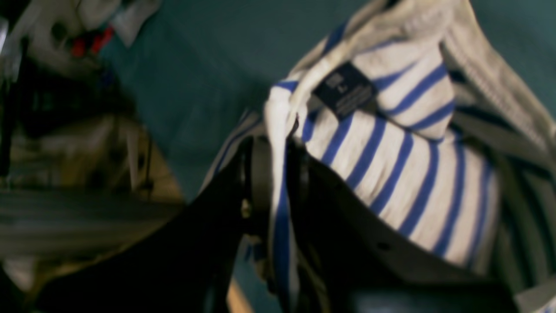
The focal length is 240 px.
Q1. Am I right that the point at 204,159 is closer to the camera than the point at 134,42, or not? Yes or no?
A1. Yes

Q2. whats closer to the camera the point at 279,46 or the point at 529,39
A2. The point at 529,39

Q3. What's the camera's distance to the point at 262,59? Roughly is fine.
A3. 30 cm

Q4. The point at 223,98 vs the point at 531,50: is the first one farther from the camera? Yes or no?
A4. Yes

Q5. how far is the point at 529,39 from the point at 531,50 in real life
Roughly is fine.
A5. 1 cm

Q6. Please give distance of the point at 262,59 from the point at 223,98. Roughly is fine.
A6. 7 cm

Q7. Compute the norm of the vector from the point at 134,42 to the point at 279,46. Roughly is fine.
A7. 28 cm

